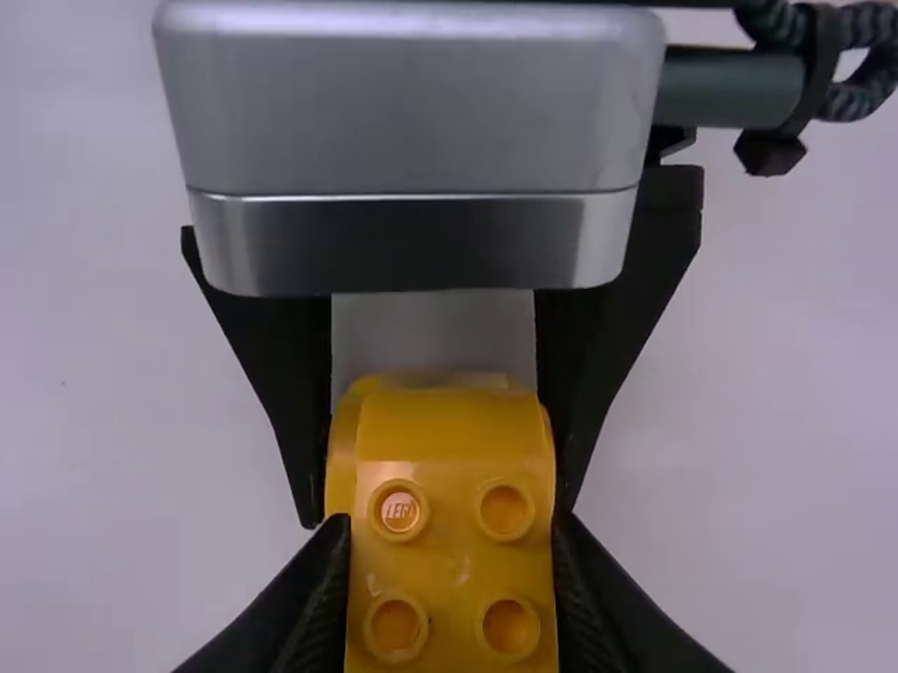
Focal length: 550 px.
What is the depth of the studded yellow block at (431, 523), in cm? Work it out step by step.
Real span ≈ 3.0 cm
Endpoints: (353, 524), (549, 523)
Span in pixels = sqrt((549 - 353)^2 + (524 - 523)^2) = 196 px
Depth = focal length * real span / span in pixels = 550 * 3.0 / 196 = 8.4 cm
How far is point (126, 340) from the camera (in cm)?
17.2
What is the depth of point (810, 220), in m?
0.217
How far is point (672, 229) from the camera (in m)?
0.105
